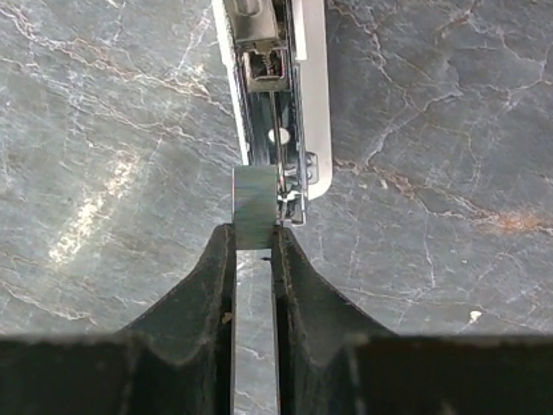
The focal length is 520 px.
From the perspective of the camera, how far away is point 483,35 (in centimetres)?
14.7

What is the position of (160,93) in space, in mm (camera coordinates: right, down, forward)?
(-39, -38, 170)

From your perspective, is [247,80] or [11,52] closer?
[247,80]

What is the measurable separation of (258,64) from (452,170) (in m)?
0.088

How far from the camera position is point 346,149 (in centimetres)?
17.9

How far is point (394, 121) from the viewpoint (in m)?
0.169

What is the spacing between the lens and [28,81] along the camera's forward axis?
171 millimetres

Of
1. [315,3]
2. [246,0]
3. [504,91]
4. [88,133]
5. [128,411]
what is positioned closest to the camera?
[128,411]

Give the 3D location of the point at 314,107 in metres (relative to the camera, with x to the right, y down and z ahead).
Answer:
(0.012, -0.031, 0.159)

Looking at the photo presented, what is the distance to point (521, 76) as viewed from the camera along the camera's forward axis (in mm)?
155

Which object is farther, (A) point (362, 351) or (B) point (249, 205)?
(B) point (249, 205)

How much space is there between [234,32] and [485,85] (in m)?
0.084

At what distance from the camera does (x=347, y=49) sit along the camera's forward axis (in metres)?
0.154

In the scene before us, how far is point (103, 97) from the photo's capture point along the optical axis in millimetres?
173

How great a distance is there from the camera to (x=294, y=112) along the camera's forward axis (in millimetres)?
135

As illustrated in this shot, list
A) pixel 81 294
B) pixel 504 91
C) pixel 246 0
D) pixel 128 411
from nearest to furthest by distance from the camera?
pixel 128 411
pixel 246 0
pixel 504 91
pixel 81 294

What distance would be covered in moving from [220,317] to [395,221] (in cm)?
12.5

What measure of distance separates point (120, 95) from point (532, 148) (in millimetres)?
138

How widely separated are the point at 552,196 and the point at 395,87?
0.072 metres

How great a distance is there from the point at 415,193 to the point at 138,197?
0.105m

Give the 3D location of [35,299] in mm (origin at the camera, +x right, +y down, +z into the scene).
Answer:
(-120, 46, 257)

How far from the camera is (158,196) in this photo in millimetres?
201

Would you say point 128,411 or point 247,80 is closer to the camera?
point 128,411
